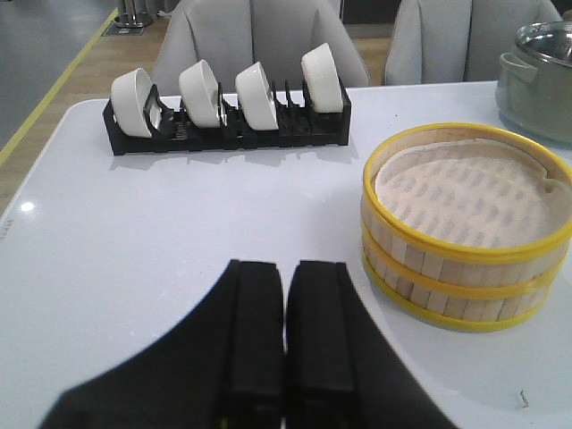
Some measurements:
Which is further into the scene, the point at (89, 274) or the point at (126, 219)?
the point at (126, 219)
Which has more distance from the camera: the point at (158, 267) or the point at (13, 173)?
the point at (13, 173)
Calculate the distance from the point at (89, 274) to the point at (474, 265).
approximately 43.0 centimeters
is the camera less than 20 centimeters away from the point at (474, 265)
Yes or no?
no
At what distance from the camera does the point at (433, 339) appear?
approximately 46.2 centimeters
